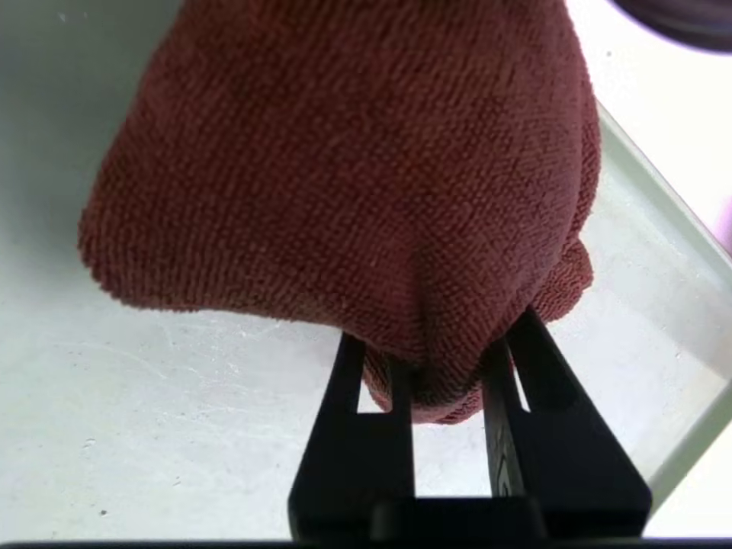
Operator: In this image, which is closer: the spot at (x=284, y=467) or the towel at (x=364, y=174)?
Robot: The nearer one is the towel at (x=364, y=174).
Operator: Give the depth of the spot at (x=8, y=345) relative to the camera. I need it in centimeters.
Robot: About 11.9 cm.
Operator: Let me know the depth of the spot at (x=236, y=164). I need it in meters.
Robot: That's 0.089 m.
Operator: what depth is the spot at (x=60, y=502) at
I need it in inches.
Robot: It's about 5.6 in away.
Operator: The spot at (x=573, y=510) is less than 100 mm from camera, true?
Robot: Yep
